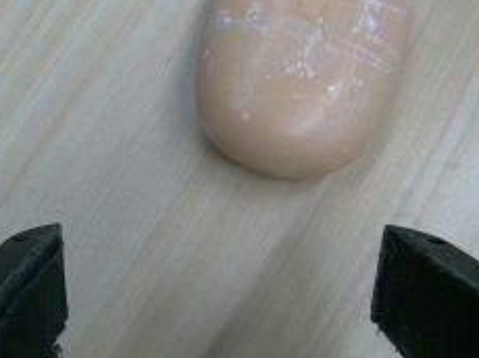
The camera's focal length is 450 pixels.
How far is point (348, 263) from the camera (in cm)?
13.7
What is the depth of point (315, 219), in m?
0.139
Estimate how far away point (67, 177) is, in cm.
14.5
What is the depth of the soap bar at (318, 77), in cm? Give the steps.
Physical size ~ 5.6 cm
Opposite edges: (196, 77), (398, 77)
Apparent size = 398 - 196 = 202 px
Depth = focal length * physical size / apparent size = 450 * 5.6 / 202 = 12.5 cm
